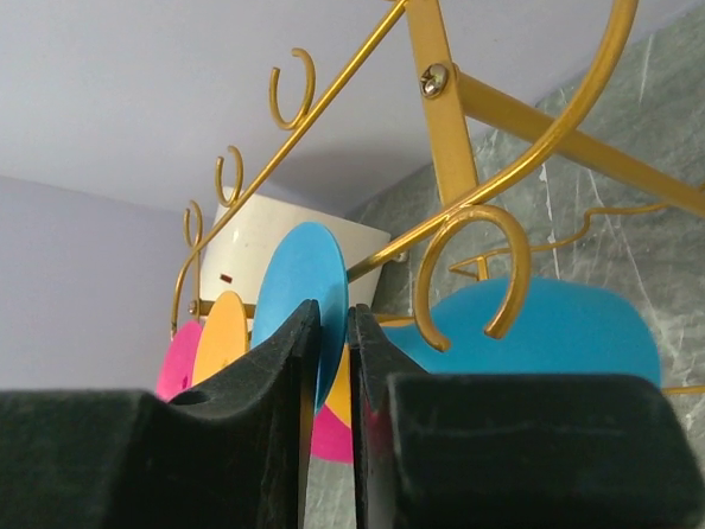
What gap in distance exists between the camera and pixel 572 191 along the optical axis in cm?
45.9

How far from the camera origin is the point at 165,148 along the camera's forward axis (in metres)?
0.628

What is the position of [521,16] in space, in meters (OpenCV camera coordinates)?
(0.152, -0.224, 0.412)

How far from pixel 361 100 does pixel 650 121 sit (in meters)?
0.290

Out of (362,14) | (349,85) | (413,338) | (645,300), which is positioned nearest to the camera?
(413,338)

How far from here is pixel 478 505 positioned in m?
0.029

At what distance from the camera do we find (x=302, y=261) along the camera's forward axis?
0.551ft

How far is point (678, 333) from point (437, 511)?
41.5 cm

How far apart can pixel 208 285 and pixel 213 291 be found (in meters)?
0.017

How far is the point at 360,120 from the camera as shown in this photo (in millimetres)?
569

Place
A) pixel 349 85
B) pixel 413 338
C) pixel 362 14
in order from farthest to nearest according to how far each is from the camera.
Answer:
pixel 349 85 → pixel 362 14 → pixel 413 338

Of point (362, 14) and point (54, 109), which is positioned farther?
point (54, 109)

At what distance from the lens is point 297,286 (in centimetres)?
16.8

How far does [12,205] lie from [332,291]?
739mm

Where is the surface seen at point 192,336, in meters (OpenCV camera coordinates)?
(-0.097, 0.044, 0.285)

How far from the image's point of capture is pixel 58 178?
2.281 feet

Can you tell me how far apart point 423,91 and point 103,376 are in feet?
2.374

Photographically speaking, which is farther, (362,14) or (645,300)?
(362,14)

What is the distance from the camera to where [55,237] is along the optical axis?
0.705 metres

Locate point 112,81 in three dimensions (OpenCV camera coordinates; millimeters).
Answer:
(-260, -199, 498)

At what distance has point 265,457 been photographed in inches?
2.44

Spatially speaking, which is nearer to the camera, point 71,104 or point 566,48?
point 566,48

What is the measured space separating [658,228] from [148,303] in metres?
0.699
